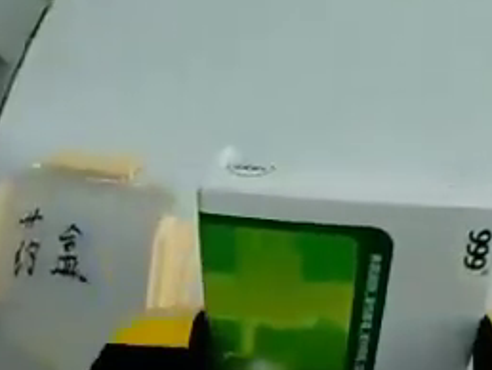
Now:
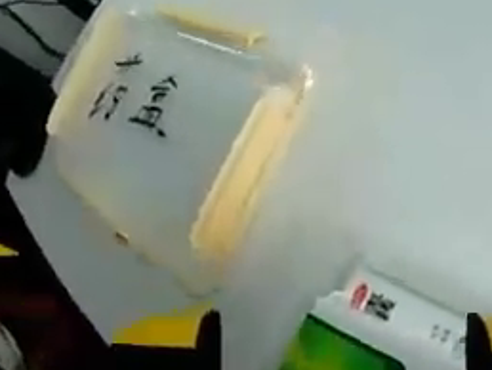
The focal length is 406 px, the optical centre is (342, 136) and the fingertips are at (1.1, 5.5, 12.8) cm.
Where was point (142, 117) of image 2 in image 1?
[61, 267]
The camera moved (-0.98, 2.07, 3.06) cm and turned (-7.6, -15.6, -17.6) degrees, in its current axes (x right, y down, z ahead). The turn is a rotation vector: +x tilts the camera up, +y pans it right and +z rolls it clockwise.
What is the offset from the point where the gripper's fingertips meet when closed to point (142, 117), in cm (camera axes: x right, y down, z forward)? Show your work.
Same point in image 1: (61, 267)
Lens distortion: too large to triangulate
Depth by eye ≈ 28.7 cm
Right of the camera ≈ -15.6 cm
Down from the camera ≈ -1.5 cm
Offset = (right, down, depth) − fingertips = (-15.6, -1.5, 28.7) − (1.1, 5.5, 12.8) = (-16.7, -7.0, 15.9) cm
Is that point where the fingertips would close? no
